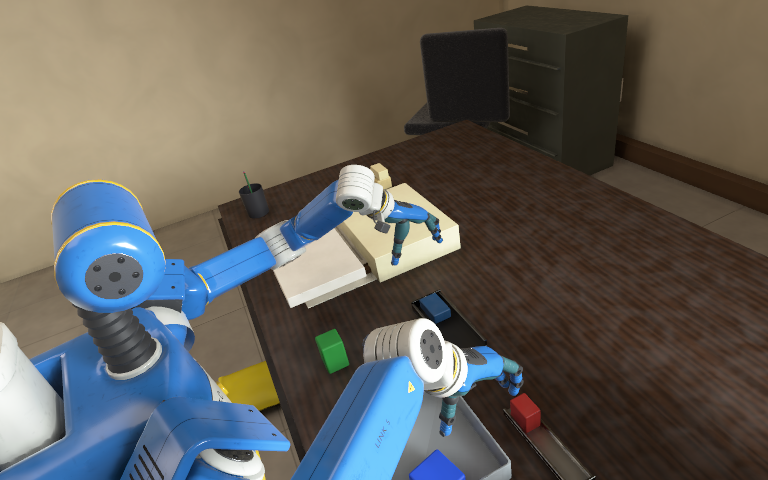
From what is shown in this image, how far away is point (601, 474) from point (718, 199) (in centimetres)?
251.3

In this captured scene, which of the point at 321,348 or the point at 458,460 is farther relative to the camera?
the point at 321,348

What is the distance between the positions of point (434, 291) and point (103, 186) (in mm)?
896

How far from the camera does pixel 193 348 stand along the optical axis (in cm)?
247.0

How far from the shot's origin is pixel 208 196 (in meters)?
3.692

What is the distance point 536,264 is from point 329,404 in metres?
0.694

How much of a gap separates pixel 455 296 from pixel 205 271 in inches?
25.85

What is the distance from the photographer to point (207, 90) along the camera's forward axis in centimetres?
335.5

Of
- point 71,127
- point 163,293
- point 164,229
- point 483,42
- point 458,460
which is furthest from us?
point 164,229

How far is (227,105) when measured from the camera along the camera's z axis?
11.332ft

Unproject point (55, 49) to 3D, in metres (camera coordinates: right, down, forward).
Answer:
(-1.973, -1.144, 2.906)

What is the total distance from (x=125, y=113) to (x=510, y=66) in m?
2.560

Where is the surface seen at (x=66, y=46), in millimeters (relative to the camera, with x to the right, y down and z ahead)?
(-1917, -1168, 2921)

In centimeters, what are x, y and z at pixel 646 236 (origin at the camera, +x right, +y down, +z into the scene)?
(75.8, -1.0, 139.7)

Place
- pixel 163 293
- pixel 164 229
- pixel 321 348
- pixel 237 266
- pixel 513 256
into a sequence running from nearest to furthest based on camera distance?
pixel 163 293, pixel 237 266, pixel 321 348, pixel 513 256, pixel 164 229

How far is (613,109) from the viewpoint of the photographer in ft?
9.957

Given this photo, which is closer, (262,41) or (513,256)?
(513,256)

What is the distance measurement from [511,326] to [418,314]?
237mm

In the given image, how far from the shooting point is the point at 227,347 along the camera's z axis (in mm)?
2433

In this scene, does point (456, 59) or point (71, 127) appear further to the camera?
point (71, 127)

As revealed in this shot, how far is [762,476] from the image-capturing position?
81.9 centimetres

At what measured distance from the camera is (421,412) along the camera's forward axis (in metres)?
1.032

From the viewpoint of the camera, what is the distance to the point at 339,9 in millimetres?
3476
